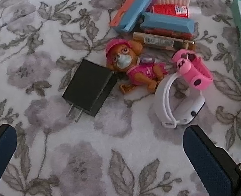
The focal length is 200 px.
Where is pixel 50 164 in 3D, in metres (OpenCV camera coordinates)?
(-0.076, 0.077, 0.205)

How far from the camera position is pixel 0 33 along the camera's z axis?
0.927 ft

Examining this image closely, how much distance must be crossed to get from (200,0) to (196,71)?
6.88 inches

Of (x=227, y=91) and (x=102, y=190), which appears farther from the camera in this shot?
(x=227, y=91)

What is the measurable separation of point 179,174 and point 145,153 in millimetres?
44

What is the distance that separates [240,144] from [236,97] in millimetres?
60

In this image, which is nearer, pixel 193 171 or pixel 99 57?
pixel 193 171

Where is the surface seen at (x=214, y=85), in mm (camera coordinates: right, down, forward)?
(118, -12, 228)

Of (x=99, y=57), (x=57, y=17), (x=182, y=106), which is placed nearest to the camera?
(x=182, y=106)

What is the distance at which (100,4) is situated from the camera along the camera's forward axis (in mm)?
288

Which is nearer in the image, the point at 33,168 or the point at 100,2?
the point at 33,168

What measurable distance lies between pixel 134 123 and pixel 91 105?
0.053 meters

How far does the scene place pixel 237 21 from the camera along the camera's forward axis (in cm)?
24.2

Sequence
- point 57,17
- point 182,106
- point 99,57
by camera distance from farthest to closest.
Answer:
point 57,17 → point 99,57 → point 182,106

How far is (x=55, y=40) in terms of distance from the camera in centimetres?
26.7

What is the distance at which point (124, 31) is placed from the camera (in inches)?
9.55

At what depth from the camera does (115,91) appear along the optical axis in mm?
233

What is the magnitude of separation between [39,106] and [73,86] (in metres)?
0.058

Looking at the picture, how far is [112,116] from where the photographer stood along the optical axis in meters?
0.223

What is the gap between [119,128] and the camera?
217mm

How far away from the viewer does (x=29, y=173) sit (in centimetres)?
20.1

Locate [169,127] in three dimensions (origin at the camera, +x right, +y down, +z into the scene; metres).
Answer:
(0.051, 0.031, 0.202)
